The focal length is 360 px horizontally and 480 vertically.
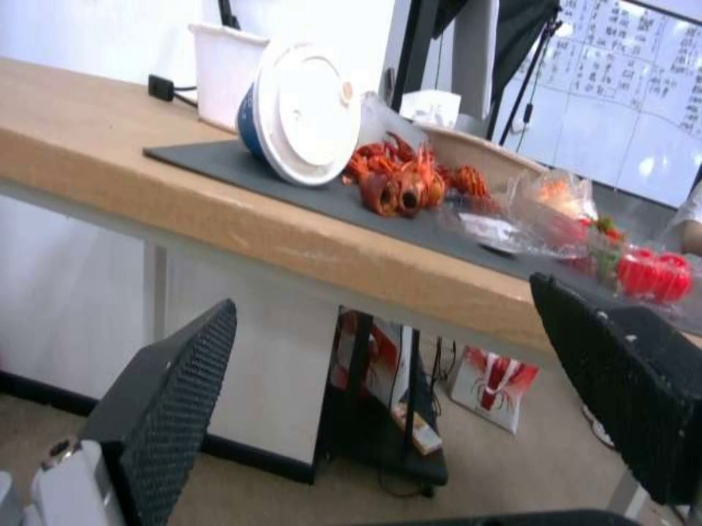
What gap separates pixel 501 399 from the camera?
1479 mm

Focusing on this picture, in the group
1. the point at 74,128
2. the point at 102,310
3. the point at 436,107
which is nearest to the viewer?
the point at 74,128

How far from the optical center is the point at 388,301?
19.7 centimetres

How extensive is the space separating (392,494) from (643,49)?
2.737 meters

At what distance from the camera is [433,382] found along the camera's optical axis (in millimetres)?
1643

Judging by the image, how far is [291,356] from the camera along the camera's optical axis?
0.940m

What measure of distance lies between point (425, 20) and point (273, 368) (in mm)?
781

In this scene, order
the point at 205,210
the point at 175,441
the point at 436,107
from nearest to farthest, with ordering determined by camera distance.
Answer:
the point at 175,441
the point at 205,210
the point at 436,107

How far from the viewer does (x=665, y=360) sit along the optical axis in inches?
2.83

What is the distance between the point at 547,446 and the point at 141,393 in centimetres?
175.3

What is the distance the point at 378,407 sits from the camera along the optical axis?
49.53 inches

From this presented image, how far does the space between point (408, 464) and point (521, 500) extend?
0.448m

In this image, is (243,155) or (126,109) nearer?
(243,155)

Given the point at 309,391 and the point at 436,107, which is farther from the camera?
the point at 309,391

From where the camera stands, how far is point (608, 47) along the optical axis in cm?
234.0

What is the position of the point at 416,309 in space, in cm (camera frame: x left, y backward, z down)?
(-3.5, -19.7, 1.7)

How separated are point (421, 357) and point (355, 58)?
1287 millimetres

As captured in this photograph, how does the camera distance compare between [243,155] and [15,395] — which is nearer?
[243,155]

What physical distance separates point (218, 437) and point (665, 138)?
3.132 m

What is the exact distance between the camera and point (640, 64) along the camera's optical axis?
2363 mm

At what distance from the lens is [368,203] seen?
26.3cm

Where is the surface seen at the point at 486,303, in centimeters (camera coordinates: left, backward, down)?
(-7.3, -19.4, 1.4)

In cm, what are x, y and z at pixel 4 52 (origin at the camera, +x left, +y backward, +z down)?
(78.4, -78.9, -36.7)
